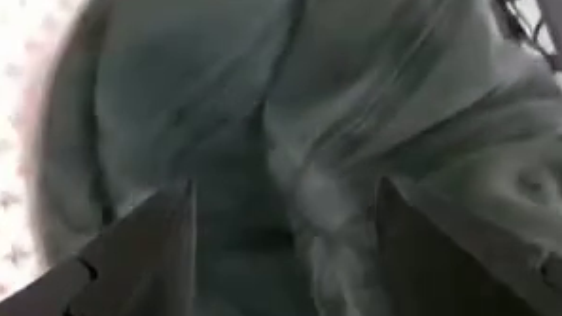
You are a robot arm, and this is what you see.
Quick one: the spot at (432, 275) or the spot at (519, 106), which is farther out from the camera?
A) the spot at (519, 106)
B) the spot at (432, 275)
Answer:
A)
Pick the farther one: the spot at (311, 84) or the spot at (422, 292).
A) the spot at (311, 84)
B) the spot at (422, 292)
Answer:
A)
The spot at (506, 12) — depth?
A) 5.624m
B) 2.634m
Answer:
B)
The spot at (254, 137) vs the spot at (496, 246): how much deeper into the scene is the first?
A) 0.061m
B) 0.093m
Answer:
B)
How much distance lies between the spot at (496, 246) and the spot at (422, 292), point to point?
Answer:
0.015m
Tell me the distance between the spot at (311, 84) and the spot at (254, 137).
Answer:
0.022m
How far does the spot at (432, 275) sit from the spot at (506, 12)?
A) 0.760m
B) 1.456m
C) 2.786m
D) 5.333m
Answer:
C)
